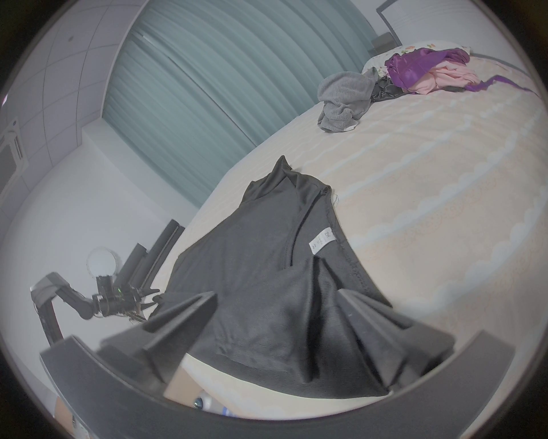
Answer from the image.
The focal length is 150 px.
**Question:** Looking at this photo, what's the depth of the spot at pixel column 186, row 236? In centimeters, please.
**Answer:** 75.2 centimeters.

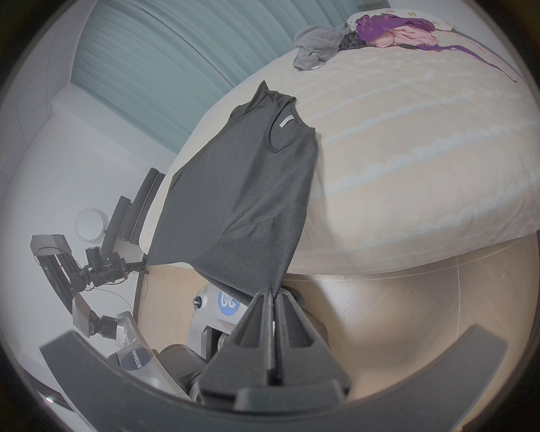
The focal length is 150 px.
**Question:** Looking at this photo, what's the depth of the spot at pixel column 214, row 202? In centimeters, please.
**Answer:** 27.0 centimeters.

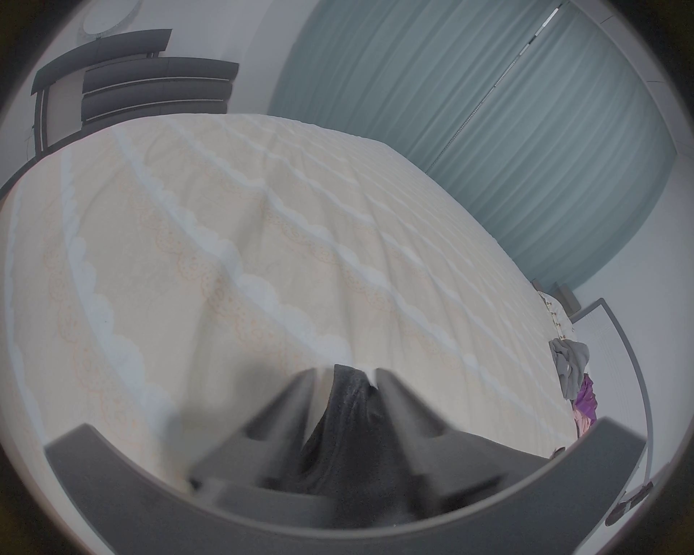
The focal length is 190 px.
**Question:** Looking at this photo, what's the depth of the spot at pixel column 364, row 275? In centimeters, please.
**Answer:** 15.3 centimeters.

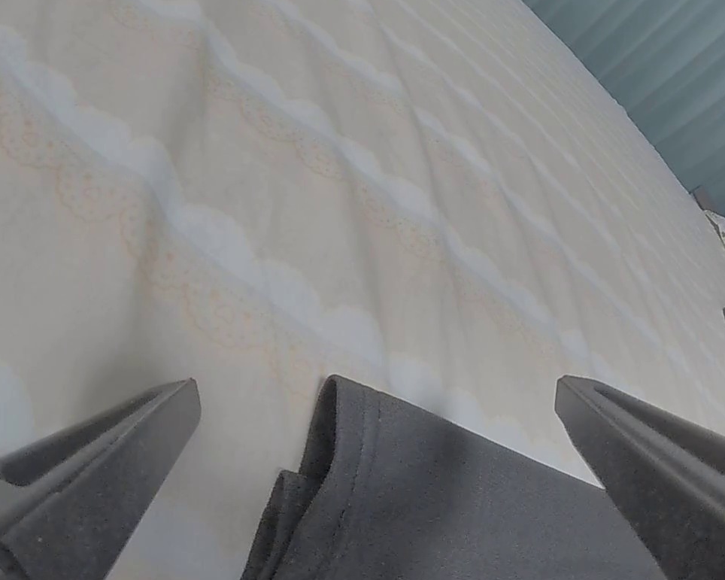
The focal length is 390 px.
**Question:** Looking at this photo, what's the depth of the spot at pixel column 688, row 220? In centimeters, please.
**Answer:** 75.3 centimeters.

